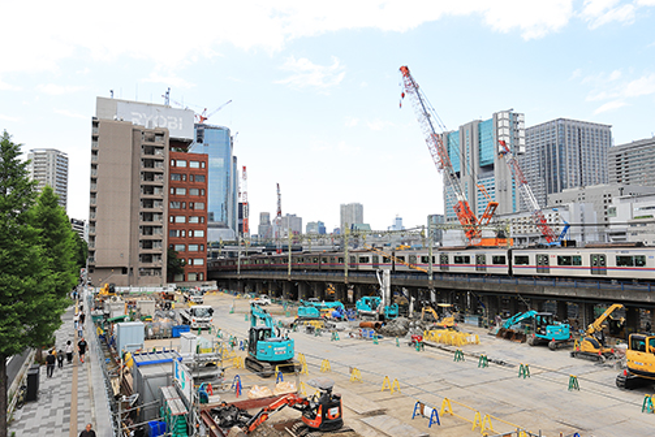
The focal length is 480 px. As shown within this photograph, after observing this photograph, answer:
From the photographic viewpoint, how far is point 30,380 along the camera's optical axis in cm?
2167

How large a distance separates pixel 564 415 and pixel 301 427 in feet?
36.4

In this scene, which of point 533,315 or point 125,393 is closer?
point 125,393

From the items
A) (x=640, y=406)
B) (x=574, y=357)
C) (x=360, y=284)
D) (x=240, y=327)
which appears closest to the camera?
(x=640, y=406)

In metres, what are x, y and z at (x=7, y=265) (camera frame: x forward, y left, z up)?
(16.38, 10.55, -1.58)

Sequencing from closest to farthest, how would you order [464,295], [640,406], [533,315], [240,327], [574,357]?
[640,406] < [574,357] < [533,315] < [240,327] < [464,295]

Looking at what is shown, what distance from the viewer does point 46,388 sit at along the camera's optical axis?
23799 mm

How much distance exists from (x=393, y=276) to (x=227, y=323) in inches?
931

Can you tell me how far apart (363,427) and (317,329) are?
25.7 m

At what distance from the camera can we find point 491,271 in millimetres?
51713

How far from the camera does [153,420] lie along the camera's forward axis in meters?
16.2

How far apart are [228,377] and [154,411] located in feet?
28.8

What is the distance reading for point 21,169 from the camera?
17.3 meters

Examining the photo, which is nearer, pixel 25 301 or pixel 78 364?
pixel 25 301

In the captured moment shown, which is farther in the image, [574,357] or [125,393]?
[574,357]

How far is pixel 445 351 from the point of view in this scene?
3365cm

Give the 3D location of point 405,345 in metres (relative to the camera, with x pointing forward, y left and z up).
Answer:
(36.67, -6.07, -9.82)

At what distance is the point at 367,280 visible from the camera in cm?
6857

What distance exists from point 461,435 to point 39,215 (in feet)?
84.1

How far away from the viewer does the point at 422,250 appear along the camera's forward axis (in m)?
63.1

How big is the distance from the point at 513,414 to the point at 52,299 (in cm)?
1857

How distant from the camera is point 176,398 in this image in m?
16.0

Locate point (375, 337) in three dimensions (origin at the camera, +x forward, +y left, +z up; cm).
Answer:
(3884, -397, -973)
